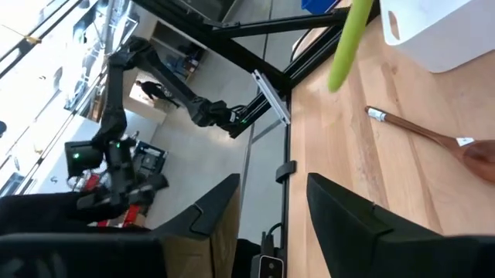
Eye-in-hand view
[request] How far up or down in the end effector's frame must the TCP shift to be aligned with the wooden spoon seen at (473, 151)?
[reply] Move 1.5 in down.
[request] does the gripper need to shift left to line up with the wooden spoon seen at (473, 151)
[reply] no
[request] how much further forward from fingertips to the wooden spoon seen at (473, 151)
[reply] The wooden spoon seen at (473, 151): 5.0 in.
